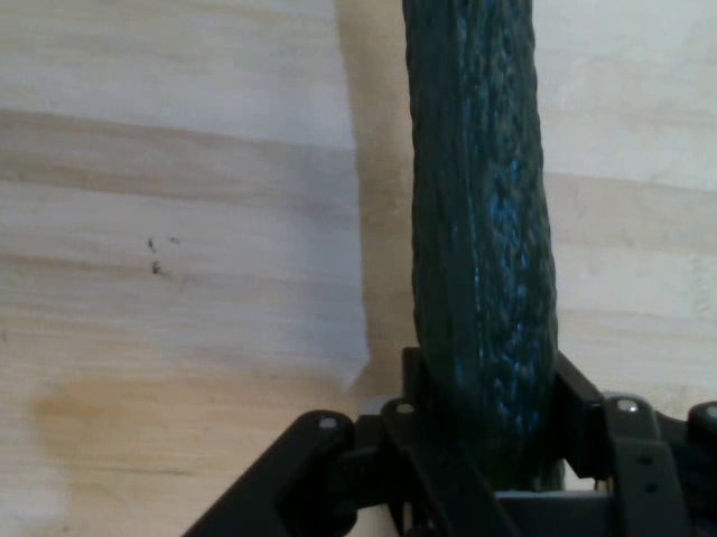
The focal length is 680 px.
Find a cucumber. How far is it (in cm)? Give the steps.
Pixel: (484, 267)
Endpoints: (413, 247), (551, 241)
Size in the image = sqrt((551 - 413)^2 + (247 - 241)^2) = 138 px
Real size: about 3.3 cm
Distance = focal length * real size / size in the image = 680 * 3.3 / 138 = 16.3 cm
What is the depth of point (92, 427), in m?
0.218
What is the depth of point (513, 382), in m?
0.150
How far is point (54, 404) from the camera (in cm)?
21.8
